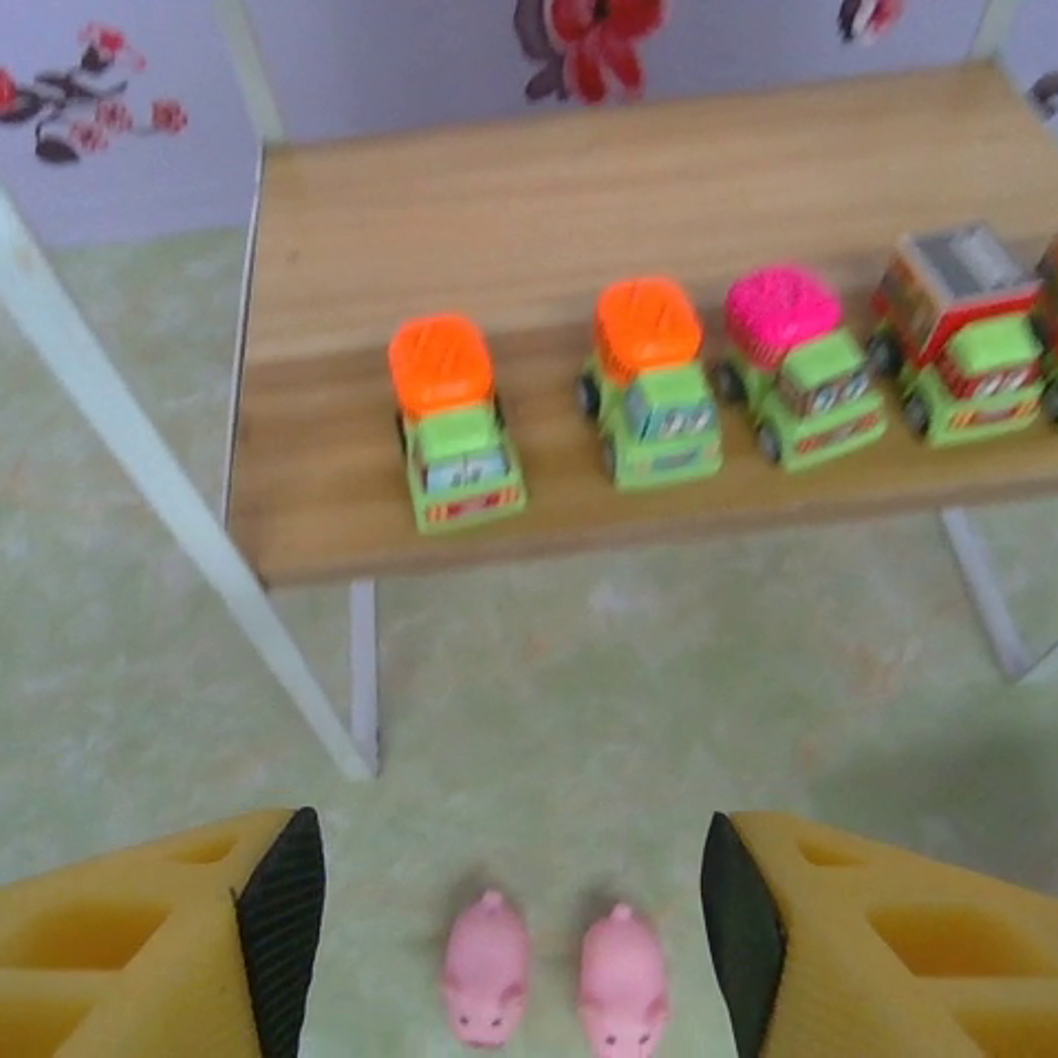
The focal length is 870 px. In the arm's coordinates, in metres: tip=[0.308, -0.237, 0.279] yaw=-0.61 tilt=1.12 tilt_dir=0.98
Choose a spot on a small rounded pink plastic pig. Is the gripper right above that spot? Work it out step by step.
Small rounded pink plastic pig: at (488, 948)
Where the gripper would land: (540, 1029)
Gap right in the picture ≈ -0.018 m
Gap up in the picture ≈ 0.023 m
Picture right, in the arm's axes = (cos(yaw), sin(yaw)) = (cos(-0.61), sin(-0.61)) = (0.820, -0.573)
Picture up, in the arm's axes = (-sin(yaw), cos(yaw)) = (0.573, 0.820)
Move = gap right × picture right + gap up × picture up = -0.018 × (0.820, -0.573) + 0.023 × (0.573, 0.820) = (-0.002, 0.029) m
New position = tip + move = (0.308, -0.237) + (-0.002, 0.029) = (0.306, -0.208) m
Distance to move = √((-0.002)² + 0.029²) = 0.029 m
Lined up (within 0.02 m)? 0.029 ≥ 0.02, so no
